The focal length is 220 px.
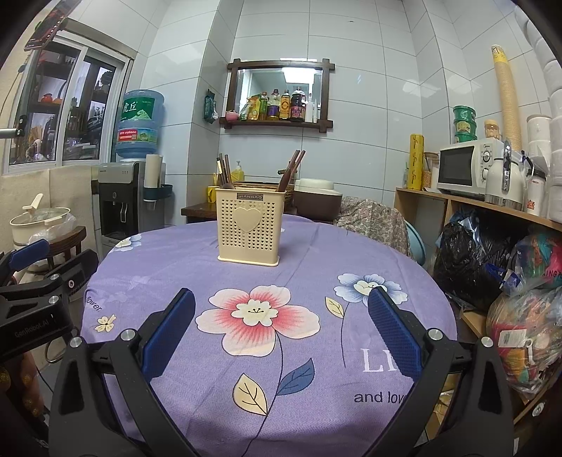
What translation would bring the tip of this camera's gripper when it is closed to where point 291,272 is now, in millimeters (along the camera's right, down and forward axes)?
(18, 54, 299)

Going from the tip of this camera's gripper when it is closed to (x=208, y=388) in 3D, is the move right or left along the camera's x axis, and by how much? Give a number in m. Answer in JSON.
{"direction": "left", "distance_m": 0.068}

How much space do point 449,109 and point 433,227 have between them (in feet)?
2.449

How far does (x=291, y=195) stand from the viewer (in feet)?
3.745

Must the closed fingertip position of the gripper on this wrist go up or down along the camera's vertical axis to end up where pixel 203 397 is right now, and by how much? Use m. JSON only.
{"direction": "down", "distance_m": 0.116}

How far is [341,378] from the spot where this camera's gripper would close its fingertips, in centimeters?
14.0

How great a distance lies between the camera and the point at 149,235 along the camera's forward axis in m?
0.547

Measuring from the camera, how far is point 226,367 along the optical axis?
0.182 metres

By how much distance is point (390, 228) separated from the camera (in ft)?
3.138

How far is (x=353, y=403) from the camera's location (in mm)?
142

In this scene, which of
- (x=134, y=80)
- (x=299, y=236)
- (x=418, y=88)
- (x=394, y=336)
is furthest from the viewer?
(x=418, y=88)

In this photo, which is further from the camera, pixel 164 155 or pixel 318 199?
pixel 164 155

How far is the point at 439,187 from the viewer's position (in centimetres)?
93.2

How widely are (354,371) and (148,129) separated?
1253 millimetres

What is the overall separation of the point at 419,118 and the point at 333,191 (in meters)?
1.039

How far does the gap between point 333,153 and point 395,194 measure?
20.64 inches

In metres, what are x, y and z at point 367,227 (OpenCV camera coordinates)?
(0.396, 0.001, 0.942)

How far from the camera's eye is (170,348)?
7.3 centimetres

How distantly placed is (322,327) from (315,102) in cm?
143.5

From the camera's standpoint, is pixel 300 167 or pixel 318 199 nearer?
pixel 318 199

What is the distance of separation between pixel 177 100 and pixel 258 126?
1.925 ft

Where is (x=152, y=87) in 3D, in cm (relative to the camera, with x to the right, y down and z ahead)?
(-83.9, -90.7, 99.9)

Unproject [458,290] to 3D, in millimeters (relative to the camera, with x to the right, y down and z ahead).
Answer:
(651, 234, 570)

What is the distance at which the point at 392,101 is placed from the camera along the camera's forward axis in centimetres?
121.4

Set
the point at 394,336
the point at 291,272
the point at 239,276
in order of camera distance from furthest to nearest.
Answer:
the point at 291,272
the point at 239,276
the point at 394,336

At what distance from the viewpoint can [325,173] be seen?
4.582ft

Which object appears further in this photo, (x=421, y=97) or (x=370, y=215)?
(x=421, y=97)
